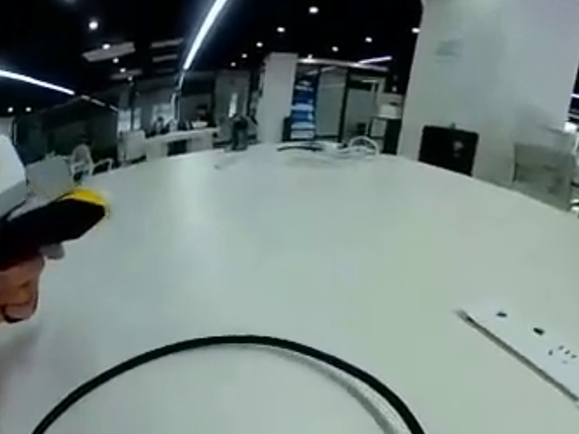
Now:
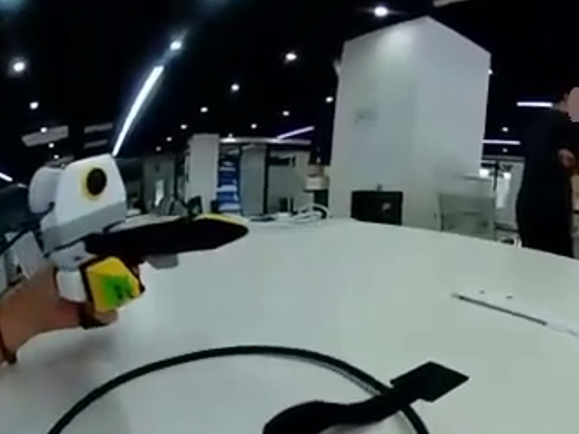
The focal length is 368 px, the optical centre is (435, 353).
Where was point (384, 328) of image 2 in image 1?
[317, 373]
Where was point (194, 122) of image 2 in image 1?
[271, 41]
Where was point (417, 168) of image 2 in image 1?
[498, 112]
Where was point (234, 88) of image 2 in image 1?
[312, 10]
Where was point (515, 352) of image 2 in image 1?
out of view
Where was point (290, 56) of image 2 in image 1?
out of view
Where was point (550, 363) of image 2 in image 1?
out of view
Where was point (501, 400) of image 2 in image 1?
out of view
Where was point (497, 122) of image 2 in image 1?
out of view
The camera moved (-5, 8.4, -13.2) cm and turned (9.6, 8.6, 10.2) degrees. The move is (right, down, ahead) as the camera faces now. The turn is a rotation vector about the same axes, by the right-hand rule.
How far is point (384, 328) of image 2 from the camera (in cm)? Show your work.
Same point in image 1: (317, 373)
Lens distortion: small
With the camera's turn undone = (317, 373) rotated by (-9.6, -8.6, -10.2) degrees = (260, 467)
Parallax in y = 467 - 328 = 139 px
Pixels from centre = 467 - 353 = 114 px
Depth = (focal length * move down - pixels from centre * move ahead) / parallax = (368 * 8.4 - 114 * (-13.2)) / 139 = (3091.2 - (-1504.8)) / 139 = 4596 / 139 = 33.1 cm
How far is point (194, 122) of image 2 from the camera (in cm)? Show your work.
Same point in image 1: (271, 41)
Lens distortion: too large to triangulate
Depth by eye: about 410.1 cm
